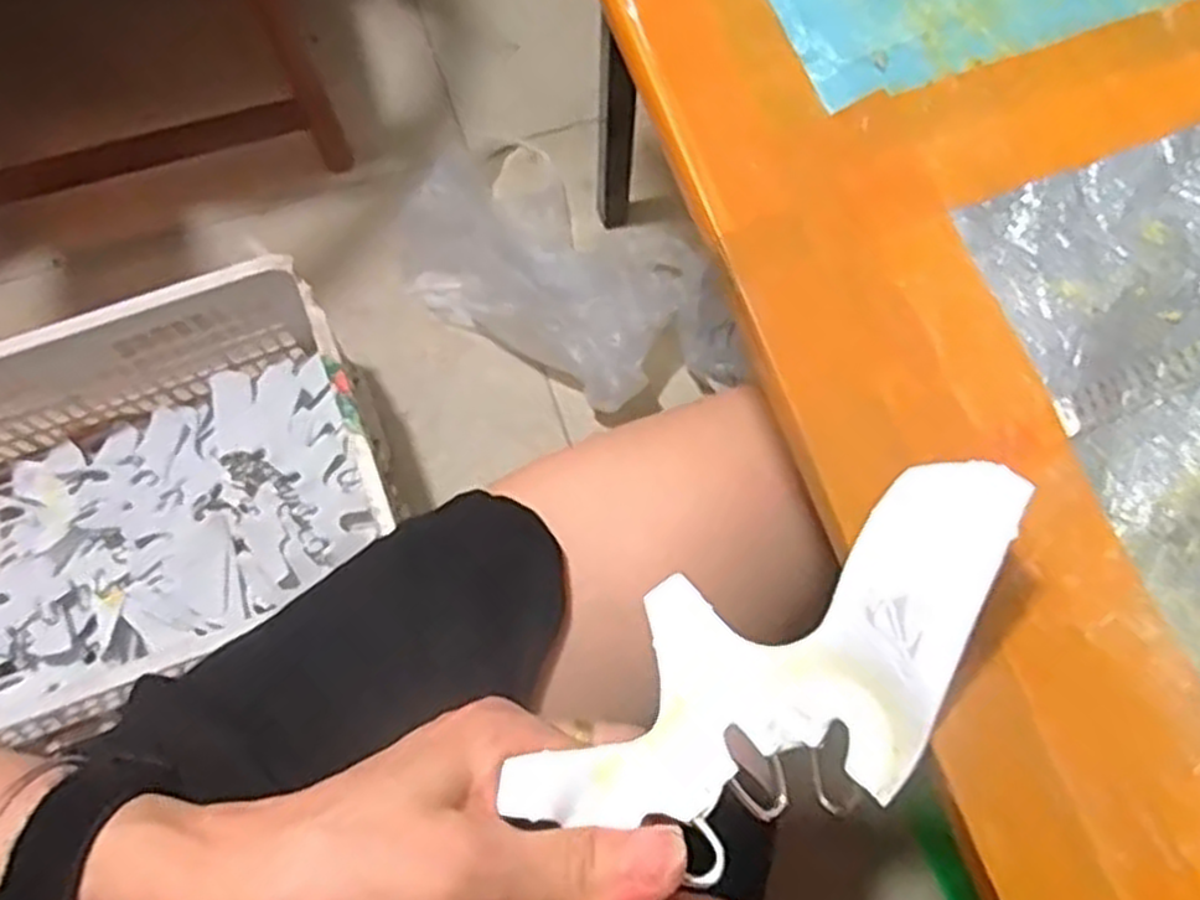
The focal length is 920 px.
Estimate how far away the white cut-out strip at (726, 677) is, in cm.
24.1
